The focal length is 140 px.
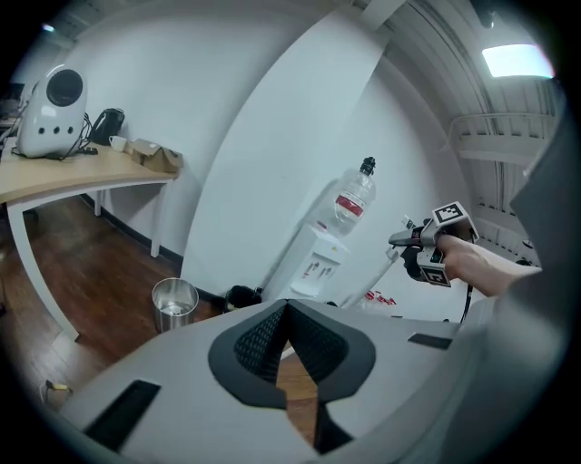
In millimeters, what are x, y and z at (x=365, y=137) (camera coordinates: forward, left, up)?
(909, -638, 736)

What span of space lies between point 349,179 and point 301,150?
366 mm

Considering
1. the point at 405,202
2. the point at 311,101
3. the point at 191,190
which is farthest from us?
the point at 405,202

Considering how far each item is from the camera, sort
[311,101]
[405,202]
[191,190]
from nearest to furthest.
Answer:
1. [311,101]
2. [191,190]
3. [405,202]

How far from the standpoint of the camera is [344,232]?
87.9 centimetres

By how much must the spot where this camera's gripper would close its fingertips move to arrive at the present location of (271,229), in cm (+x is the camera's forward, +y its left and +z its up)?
(67.6, 9.8, 3.7)

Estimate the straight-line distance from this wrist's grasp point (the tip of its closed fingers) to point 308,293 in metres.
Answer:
0.902

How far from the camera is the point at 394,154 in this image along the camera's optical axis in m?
0.982

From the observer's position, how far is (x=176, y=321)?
0.473 metres

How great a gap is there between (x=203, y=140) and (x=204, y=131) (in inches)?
2.36

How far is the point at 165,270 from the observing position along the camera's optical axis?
0.871 m

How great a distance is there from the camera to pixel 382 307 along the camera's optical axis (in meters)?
1.293

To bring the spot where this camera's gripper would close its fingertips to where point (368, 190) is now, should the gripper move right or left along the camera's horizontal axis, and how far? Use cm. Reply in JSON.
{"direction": "right", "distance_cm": 50.8}

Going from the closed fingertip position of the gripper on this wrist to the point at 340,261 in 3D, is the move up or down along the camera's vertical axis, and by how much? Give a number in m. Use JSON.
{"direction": "down", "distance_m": 0.181}

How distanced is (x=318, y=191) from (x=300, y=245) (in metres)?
0.424

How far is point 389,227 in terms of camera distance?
120.6 centimetres

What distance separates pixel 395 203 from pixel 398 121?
31.69 inches

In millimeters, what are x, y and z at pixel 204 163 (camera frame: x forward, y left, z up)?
(823, 580, 446)

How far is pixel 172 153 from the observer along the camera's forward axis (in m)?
0.637

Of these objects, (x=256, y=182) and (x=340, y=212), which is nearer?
(x=256, y=182)

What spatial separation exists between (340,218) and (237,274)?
76.4 centimetres

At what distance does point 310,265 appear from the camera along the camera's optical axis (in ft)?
2.799

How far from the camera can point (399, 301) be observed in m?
1.678

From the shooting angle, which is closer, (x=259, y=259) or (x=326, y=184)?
(x=259, y=259)

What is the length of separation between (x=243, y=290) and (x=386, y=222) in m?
1.402

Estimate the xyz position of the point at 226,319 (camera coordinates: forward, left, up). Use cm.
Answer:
(7.2, 3.8, -5.9)

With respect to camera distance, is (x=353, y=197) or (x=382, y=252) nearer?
(x=353, y=197)
